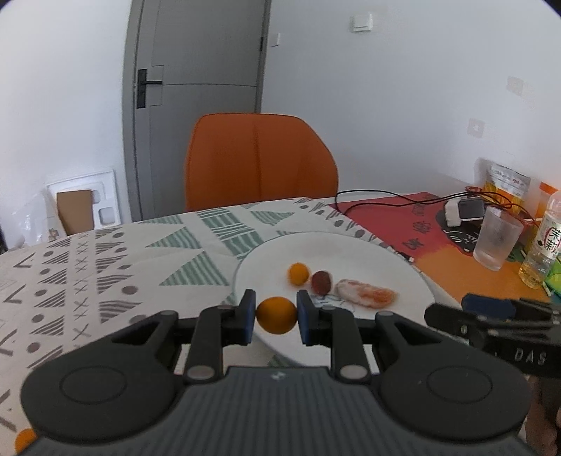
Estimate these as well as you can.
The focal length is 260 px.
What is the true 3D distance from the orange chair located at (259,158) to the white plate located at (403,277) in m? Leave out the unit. 0.575
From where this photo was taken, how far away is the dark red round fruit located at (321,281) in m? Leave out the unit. 0.269
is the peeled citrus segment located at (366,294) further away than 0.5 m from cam no
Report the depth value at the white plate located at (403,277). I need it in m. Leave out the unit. 0.275
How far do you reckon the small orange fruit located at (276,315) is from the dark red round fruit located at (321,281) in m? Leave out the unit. 0.152
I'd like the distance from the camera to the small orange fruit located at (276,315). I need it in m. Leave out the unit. 0.125
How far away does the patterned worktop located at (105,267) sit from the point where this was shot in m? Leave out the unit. 0.277
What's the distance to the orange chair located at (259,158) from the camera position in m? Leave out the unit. 0.741
